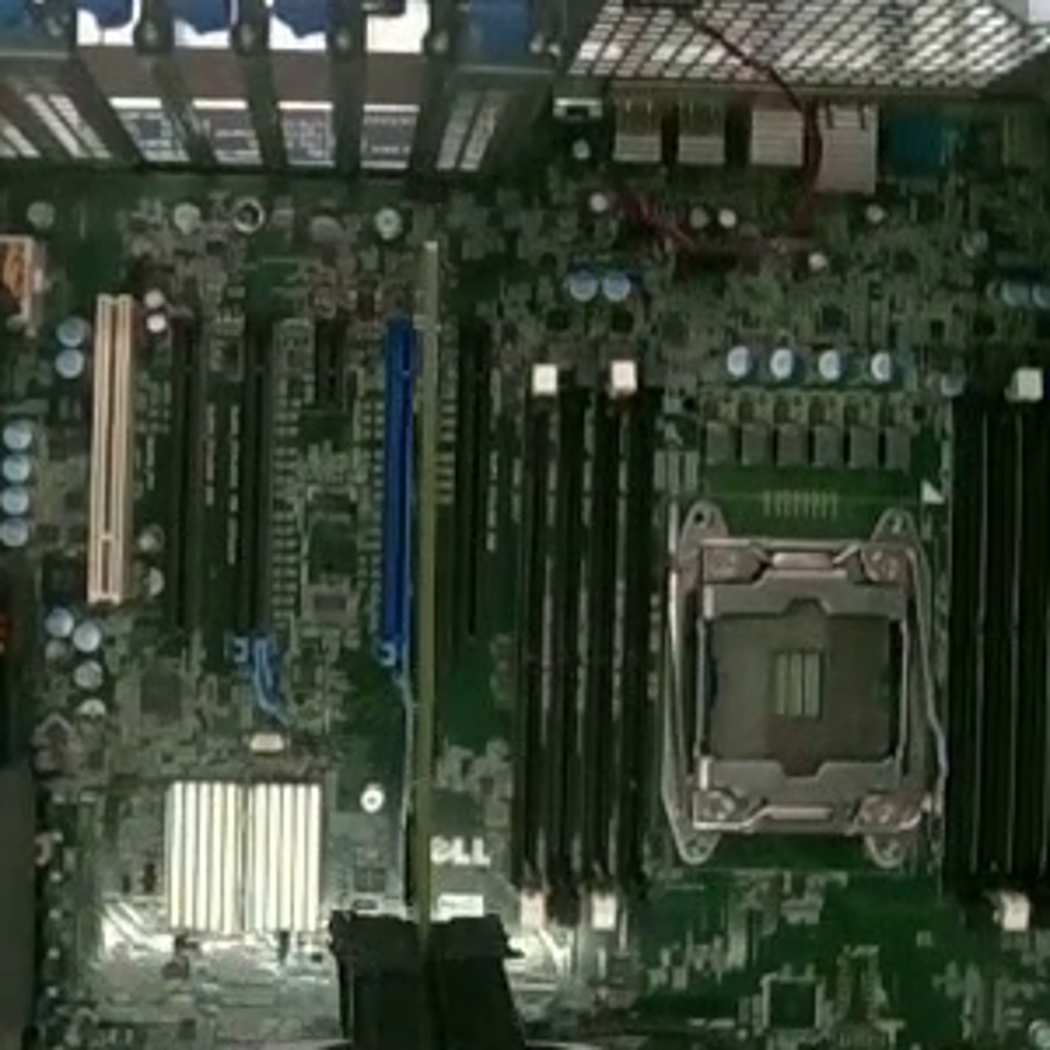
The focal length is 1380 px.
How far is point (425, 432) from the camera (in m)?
0.388
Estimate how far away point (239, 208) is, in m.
0.397
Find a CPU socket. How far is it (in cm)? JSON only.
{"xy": [803, 729], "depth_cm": 39.2}
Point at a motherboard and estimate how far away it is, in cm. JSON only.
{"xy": [523, 547], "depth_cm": 39.3}
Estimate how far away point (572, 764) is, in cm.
39.3
